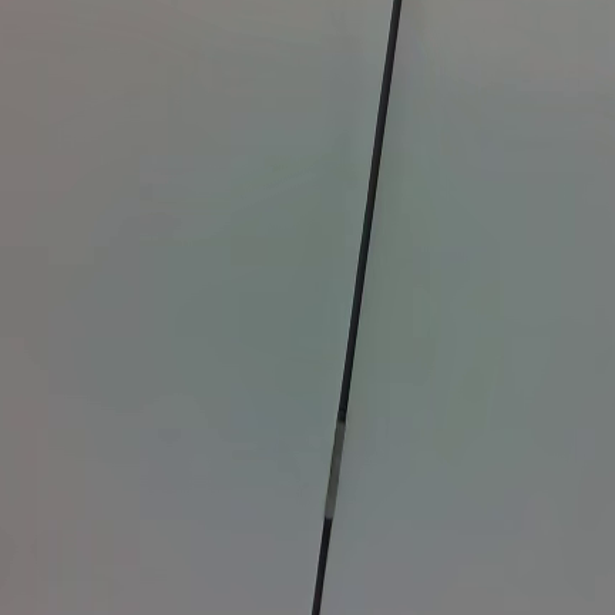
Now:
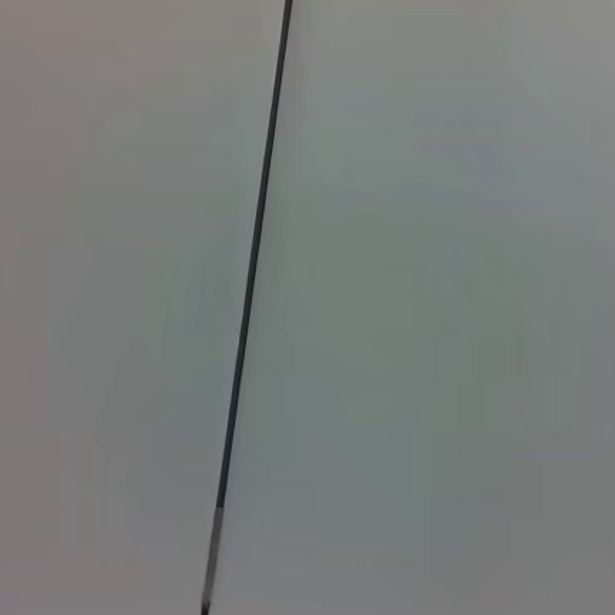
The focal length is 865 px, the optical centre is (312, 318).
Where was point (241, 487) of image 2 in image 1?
[364, 394]
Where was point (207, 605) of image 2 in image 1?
[330, 518]
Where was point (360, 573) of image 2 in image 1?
[497, 489]
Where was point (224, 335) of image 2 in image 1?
[345, 227]
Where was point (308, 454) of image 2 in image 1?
[439, 360]
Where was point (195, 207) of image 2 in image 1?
[313, 82]
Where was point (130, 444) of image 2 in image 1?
[245, 345]
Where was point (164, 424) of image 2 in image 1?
[281, 325]
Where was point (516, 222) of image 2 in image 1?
out of view
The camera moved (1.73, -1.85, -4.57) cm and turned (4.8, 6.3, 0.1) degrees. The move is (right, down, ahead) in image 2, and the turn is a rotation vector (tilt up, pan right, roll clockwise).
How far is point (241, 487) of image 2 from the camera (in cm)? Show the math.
Same point in image 1: (364, 394)
Lens distortion: small
With the camera's turn undone = (364, 394) rotated by (-4.8, -6.3, -0.1) degrees = (269, 468)
Disparity in x = 269 - 241 = 28 px
Pixels from centre = 269 - 312 = -43 px
Depth = (focal length * move right - pixels from centre * move ahead) / disparity = (865 * 1.73 - (-43) * (-4.57)) / 28 = (1496.45 - 196.51) / 28 = 1299.94 / 28 = 46.4 cm
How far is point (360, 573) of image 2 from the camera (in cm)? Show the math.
Same point in image 1: (497, 489)
Lens distortion: small
With the camera's turn undone = (497, 489) rotated by (-4.8, -6.3, -0.1) degrees = (402, 562)
Disparity in x = 402 - 360 = 42 px
Pixels from centre = 402 - 312 = 90 px
Depth = (focal length * move right - pixels from centre * move ahead) / disparity = (865 * 1.73 - 90 * (-4.57)) / 42 = (1496.45 - (-411.3)) / 42 = 1907.75 / 42 = 45.4 cm
